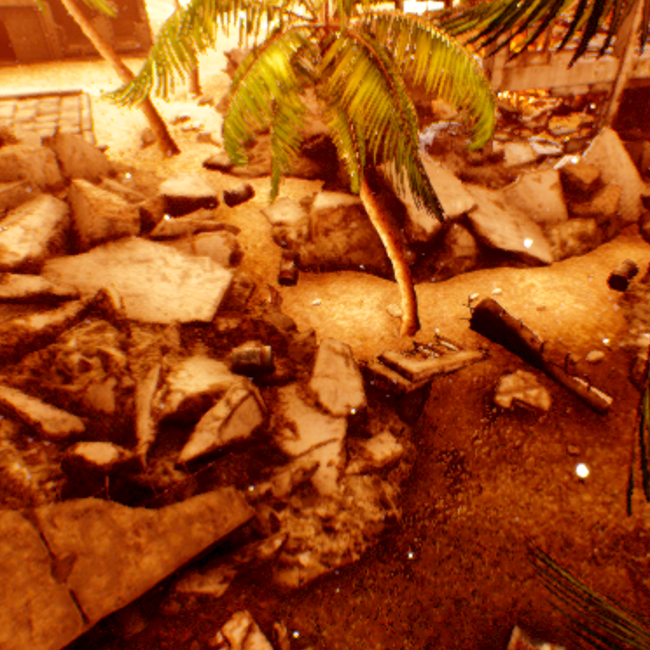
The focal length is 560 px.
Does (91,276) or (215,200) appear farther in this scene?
(215,200)

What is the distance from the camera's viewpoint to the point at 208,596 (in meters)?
8.77

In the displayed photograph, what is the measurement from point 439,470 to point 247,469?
3.69 metres

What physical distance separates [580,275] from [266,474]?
33.1 ft

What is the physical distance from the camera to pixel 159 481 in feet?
32.1

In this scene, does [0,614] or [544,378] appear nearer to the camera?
[0,614]

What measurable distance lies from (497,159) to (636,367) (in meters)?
8.97

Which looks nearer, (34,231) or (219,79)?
(34,231)

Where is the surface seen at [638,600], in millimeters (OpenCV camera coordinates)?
(5091, 4451, 8597)

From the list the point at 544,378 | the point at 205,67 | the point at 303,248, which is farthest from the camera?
the point at 205,67

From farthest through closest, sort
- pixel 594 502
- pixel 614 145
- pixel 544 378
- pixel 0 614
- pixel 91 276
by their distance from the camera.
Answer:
pixel 614 145, pixel 91 276, pixel 544 378, pixel 594 502, pixel 0 614

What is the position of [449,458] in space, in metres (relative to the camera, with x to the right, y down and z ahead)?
(2.57, 2.69, 11.15)

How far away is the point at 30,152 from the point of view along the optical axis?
15.0m

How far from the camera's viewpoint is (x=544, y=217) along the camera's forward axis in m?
16.3

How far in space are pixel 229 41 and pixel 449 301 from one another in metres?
31.2

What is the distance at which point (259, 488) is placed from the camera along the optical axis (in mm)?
10143

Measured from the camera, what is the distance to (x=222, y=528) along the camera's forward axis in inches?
351

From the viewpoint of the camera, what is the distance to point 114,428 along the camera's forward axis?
10.6 m

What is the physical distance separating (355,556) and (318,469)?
1.64 metres

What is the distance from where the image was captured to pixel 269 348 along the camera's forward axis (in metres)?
11.8

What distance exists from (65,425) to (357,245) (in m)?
8.66

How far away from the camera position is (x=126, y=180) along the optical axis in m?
18.7

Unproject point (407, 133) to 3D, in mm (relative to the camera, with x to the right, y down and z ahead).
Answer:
(1286, -2898, 8258)
